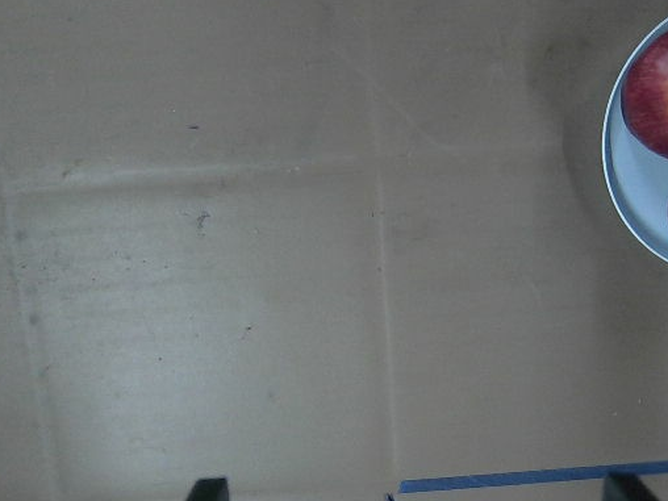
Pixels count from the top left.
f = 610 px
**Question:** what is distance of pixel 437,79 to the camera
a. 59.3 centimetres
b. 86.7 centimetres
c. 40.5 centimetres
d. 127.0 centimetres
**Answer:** c.

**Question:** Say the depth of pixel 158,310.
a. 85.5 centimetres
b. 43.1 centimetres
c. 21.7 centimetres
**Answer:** b.

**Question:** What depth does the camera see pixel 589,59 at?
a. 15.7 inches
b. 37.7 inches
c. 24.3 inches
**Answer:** a.

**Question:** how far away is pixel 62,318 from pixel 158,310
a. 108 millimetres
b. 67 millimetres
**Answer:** b.

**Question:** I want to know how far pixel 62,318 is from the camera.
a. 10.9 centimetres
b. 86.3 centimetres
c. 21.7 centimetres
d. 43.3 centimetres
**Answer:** d.

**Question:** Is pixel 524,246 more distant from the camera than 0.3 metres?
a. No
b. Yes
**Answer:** b.

